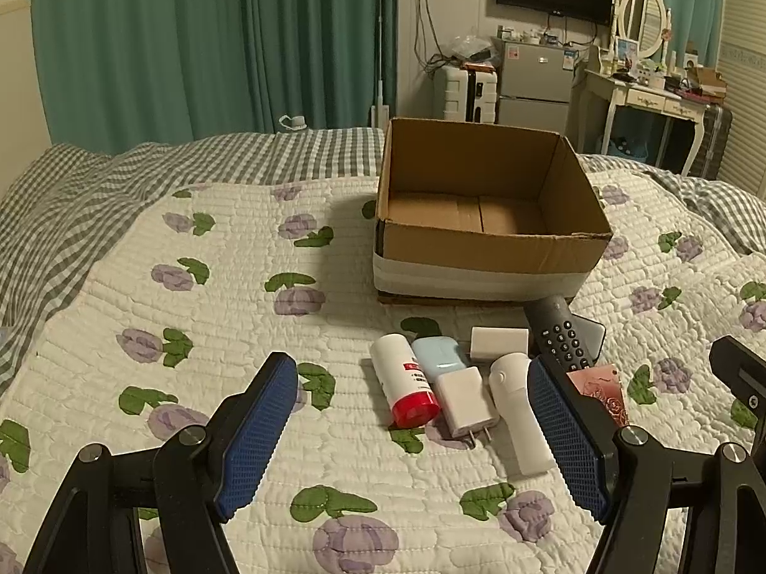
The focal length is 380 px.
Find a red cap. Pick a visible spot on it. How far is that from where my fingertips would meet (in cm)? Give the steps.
Where the fingertips would meet: pixel (409, 359), depth ≈ 13.1 cm
Red cap: pixel (415, 410), depth ≈ 27.1 cm
Ahead = object depth - fingertip depth = 27.1 - 13.1 = 14.0 cm
Right of the fingertips ≈ 0.4 cm
Down from the fingertips ≈ 7.8 cm
Total distance = sqrt(ahead^2 + right^2 + down^2) = sqrt(14.0^2 + 0.4^2 + 7.8^2) = 16.0 cm
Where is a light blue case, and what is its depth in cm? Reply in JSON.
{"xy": [438, 354], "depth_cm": 33.0}
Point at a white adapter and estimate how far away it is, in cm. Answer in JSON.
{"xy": [499, 342], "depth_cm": 32.3}
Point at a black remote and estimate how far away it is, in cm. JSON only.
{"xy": [559, 334], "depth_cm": 31.8}
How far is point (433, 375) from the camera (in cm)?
31.6
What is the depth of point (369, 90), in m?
2.184
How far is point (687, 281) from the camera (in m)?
0.370
